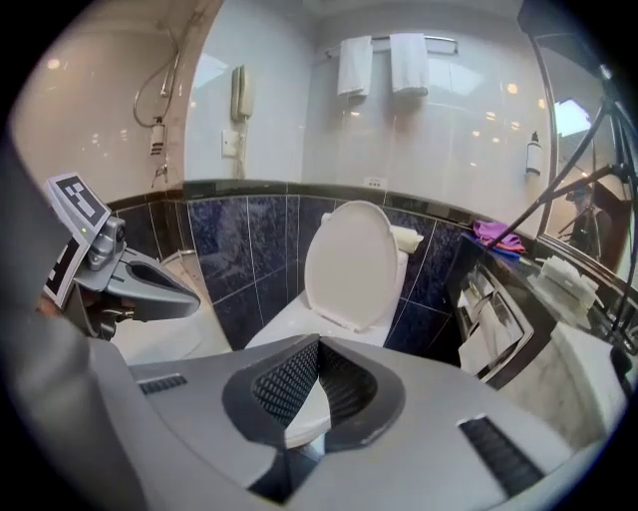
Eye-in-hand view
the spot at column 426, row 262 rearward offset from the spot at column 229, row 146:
18.0 centimetres
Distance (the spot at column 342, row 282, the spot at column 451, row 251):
47.5 centimetres
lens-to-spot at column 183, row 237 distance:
49.7 centimetres
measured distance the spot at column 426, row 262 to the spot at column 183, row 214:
96.3 centimetres
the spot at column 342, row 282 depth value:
55.6 centimetres
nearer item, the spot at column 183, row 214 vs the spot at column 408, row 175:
The spot at column 183, row 214
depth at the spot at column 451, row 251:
50.4 centimetres
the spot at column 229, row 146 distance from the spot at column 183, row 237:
40.1 centimetres
